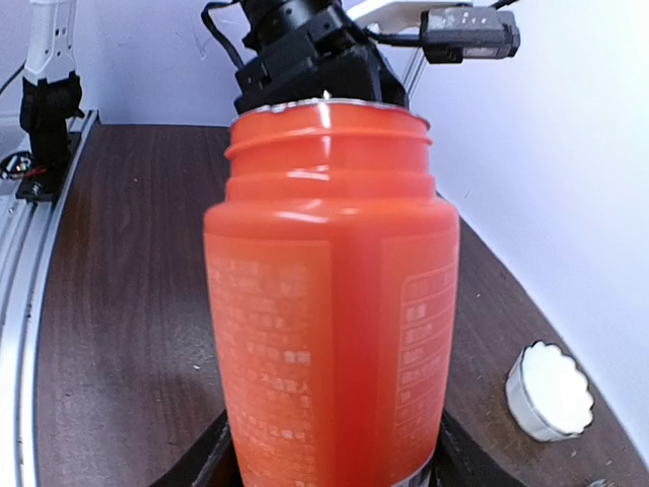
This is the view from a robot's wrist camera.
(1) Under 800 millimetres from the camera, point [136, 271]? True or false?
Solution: true
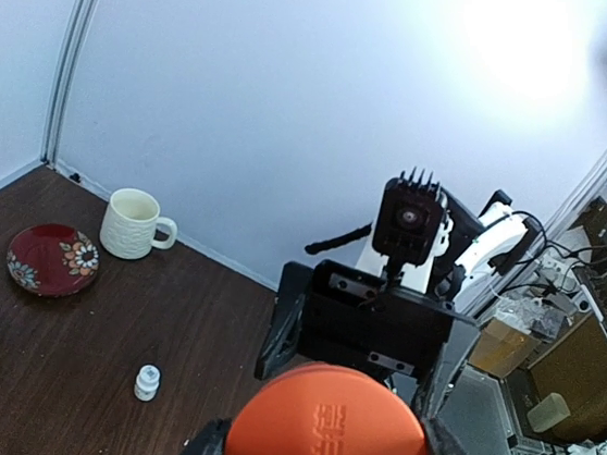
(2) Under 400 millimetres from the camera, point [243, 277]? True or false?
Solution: false
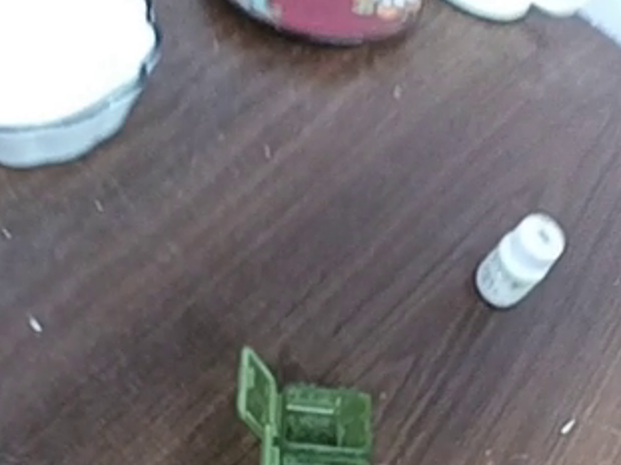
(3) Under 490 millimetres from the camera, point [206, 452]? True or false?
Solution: true
